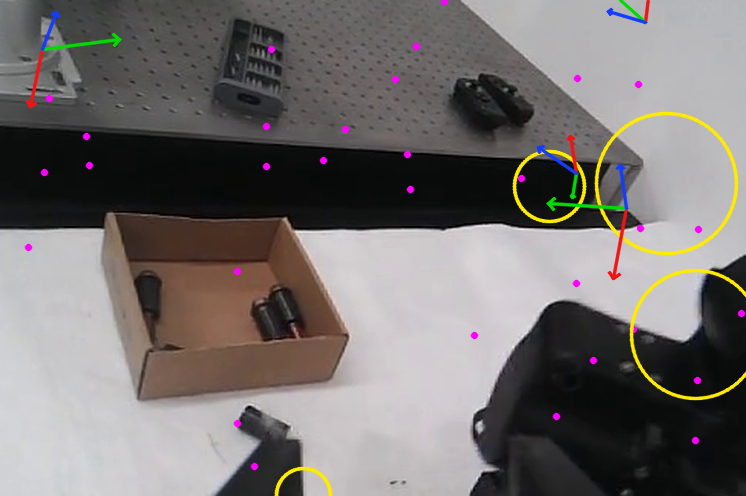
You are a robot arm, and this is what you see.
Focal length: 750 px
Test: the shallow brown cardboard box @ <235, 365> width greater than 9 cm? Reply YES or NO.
YES
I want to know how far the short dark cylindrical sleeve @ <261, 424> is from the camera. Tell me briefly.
Roughly 52.6 cm.
